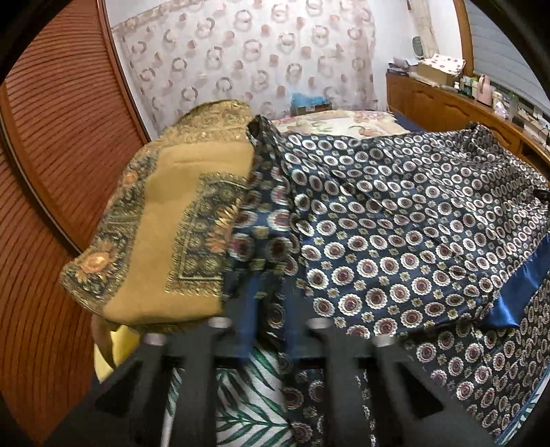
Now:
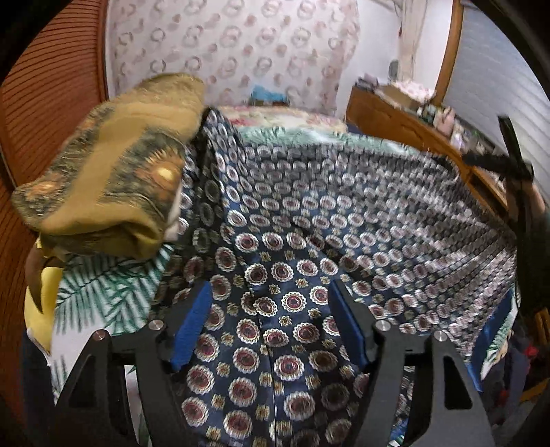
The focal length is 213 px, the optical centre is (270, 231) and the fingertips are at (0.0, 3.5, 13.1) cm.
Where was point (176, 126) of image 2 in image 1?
[238, 169]
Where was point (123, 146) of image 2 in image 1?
[180, 207]
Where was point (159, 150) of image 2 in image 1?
[228, 206]
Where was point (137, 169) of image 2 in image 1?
[209, 239]
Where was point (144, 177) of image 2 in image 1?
[221, 250]
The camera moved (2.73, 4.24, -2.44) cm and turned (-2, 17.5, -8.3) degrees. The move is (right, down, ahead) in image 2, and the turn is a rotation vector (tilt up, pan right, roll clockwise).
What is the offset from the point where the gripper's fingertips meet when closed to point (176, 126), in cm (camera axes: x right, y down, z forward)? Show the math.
Match in image 1: (238, 169)
Lens distortion: too large to triangulate
Depth by eye ≈ 19.2 cm
Right of the camera ≈ -10.0 cm
Down from the camera ≈ -11.2 cm
Offset = (right, down, depth) − fingertips = (-10.0, -11.2, 19.2) − (0.0, 3.5, 13.1) = (-10.0, -14.7, 6.1) cm
Would closing now pinch that exact spot? no
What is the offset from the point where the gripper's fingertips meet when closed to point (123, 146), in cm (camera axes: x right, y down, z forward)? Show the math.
Match in image 1: (180, 207)
Lens distortion: too large to triangulate
Depth by eye ≈ 15.3 cm
Right of the camera ≈ -13.8 cm
Down from the camera ≈ -7.9 cm
Offset = (right, down, depth) − fingertips = (-13.8, -7.9, 15.3) − (0.0, 3.5, 13.1) = (-13.8, -11.4, 2.2) cm
Would closing now pinch that exact spot? no
